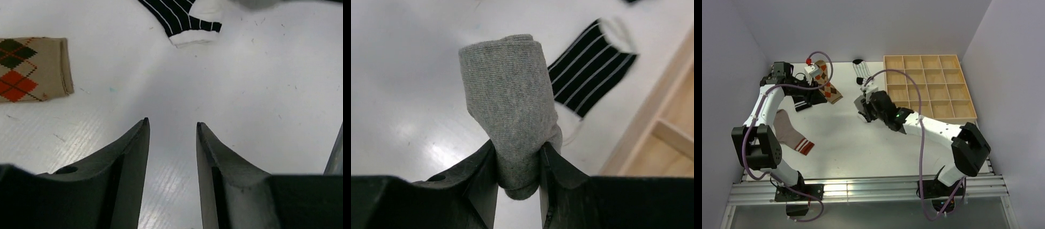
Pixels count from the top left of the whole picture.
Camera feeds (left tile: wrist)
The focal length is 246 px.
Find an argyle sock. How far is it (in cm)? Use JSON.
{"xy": [21, 68], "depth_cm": 28.9}
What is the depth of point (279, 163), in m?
0.378
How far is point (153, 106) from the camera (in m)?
0.335
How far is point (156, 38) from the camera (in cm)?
34.9
